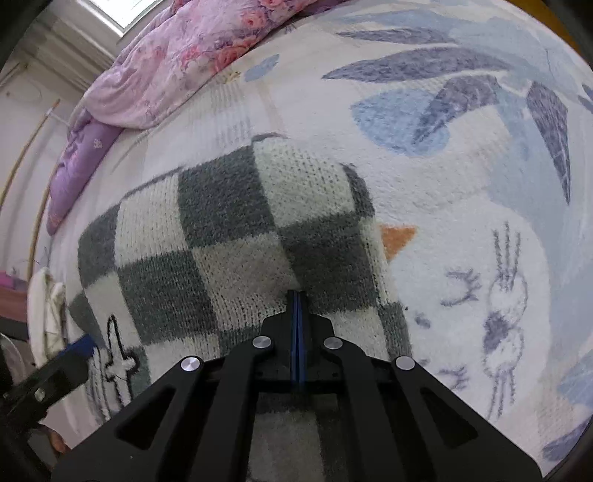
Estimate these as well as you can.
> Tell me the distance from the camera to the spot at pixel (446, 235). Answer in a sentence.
I'd estimate 13.5 cm.
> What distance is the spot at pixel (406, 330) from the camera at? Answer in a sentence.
I'd estimate 12.4 cm.
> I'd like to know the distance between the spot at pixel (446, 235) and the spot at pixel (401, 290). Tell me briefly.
Straight line: 5.2 cm.
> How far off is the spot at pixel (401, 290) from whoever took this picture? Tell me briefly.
13.1 cm or so.
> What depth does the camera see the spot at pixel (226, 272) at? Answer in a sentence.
The depth is 13.0 cm.
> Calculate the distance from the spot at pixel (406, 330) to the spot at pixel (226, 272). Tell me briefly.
About 11.7 cm, straight-line.
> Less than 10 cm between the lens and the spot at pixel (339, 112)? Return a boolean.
false
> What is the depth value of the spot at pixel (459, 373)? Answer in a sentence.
It's 10.2 cm away.
